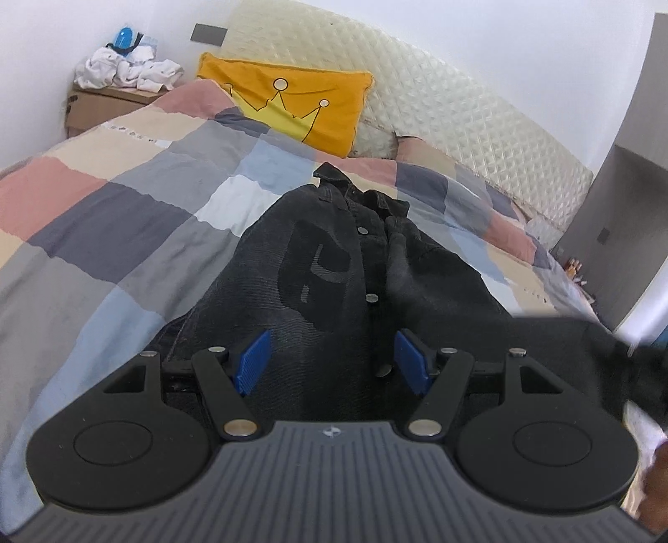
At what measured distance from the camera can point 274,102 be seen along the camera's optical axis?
91.9 centimetres

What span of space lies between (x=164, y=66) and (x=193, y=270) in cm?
104.3

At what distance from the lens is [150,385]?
68 mm

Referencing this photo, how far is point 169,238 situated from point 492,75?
1356 millimetres

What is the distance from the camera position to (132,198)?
0.38m

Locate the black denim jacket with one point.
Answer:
(334,267)

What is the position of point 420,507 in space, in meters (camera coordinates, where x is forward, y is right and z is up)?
(0.038, 0.014, -0.040)

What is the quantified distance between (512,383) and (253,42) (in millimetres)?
1338

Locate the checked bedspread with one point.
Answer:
[105, 201]

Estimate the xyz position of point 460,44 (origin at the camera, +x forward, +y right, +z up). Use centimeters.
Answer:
(97.2, 52.1, 92.3)

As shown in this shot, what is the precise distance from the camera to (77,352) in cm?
18.0

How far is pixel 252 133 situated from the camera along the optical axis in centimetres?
78.6

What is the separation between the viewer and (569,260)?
4.360ft

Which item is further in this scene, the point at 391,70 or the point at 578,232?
the point at 578,232

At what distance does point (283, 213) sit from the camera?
0.35 meters

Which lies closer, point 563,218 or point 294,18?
point 294,18

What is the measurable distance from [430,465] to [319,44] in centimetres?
128.3

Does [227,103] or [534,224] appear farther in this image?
[534,224]

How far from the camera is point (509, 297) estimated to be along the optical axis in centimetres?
67.5
